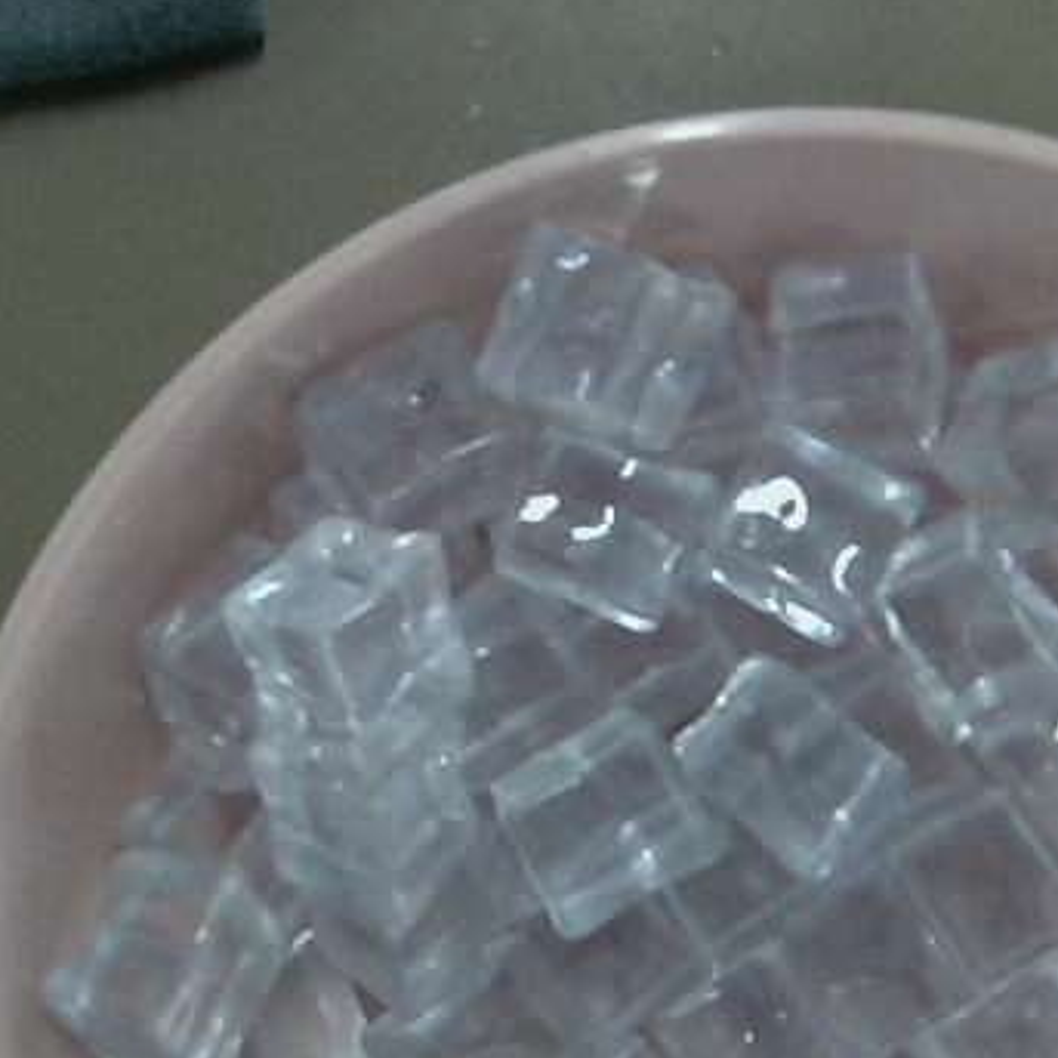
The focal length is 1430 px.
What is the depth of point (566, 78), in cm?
26.5
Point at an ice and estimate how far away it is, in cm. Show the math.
Location: (809, 516)
Endpoints: (761, 608), (848, 455)
Apparent span = sqrt((848 - 761)^2 + (608 - 455)^2) = 176 px
Real span: about 2.4 cm
Distance from the camera = focal length * real span / apparent span = 1430 * 2.4 / 176 = 19.5 cm
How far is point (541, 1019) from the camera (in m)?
0.200
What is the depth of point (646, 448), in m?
0.191
